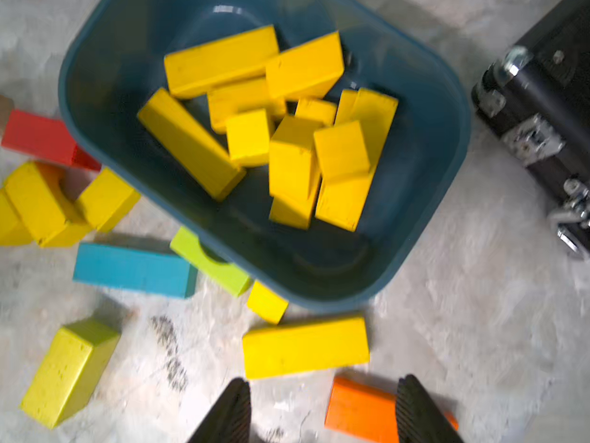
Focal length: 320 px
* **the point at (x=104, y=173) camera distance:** 25 cm
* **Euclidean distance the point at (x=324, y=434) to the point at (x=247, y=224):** 16 cm
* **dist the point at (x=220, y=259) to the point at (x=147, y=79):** 15 cm
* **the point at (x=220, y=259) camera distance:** 23 cm
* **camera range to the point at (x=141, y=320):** 26 cm
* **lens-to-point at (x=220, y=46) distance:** 25 cm
